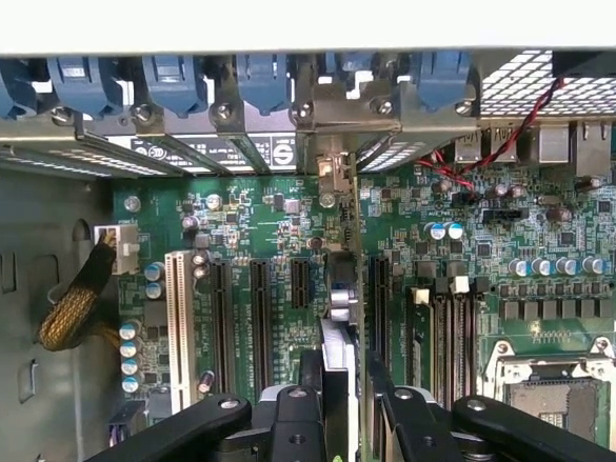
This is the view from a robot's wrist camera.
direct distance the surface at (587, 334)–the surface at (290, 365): 162 mm
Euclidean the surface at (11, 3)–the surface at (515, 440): 121 mm
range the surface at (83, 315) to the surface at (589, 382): 251 mm
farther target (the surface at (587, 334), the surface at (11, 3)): The surface at (587, 334)
